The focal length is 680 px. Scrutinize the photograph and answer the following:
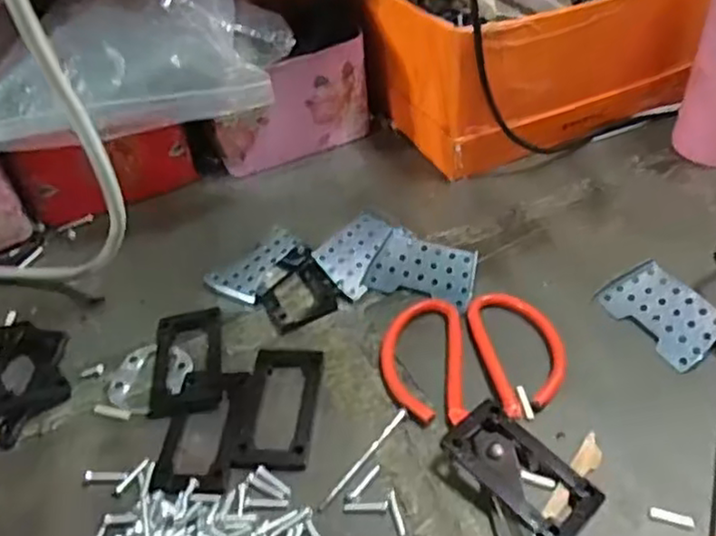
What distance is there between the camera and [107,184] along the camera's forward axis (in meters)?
0.40

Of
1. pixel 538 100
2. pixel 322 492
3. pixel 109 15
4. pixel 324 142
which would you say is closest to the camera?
pixel 322 492

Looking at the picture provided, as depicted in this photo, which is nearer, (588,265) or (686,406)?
(686,406)

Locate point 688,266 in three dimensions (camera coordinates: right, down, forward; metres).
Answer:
(0.218, -0.001, 0.450)

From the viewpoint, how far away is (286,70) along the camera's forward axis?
528mm

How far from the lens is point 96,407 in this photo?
40.7 cm

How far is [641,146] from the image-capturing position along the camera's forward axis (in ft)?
1.84

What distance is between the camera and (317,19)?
55.7 cm

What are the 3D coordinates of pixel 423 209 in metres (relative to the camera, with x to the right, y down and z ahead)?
(0.050, -0.044, 0.517)

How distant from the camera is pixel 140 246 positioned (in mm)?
515

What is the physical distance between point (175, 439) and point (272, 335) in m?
0.09

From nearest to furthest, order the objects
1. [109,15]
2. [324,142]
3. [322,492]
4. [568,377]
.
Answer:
[322,492] < [568,377] < [109,15] < [324,142]

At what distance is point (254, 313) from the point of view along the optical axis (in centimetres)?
45.2

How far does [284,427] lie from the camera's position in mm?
386

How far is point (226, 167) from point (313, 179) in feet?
0.25

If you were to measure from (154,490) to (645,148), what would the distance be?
450 mm

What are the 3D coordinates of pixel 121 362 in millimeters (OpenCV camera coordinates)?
(-149, 60, 430)

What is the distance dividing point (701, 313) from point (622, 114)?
232 millimetres

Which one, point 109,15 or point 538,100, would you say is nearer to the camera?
point 109,15

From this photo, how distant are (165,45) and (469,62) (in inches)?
8.09

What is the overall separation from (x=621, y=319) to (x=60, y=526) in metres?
0.34

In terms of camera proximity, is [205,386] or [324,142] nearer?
[205,386]

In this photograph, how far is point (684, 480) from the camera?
345 millimetres
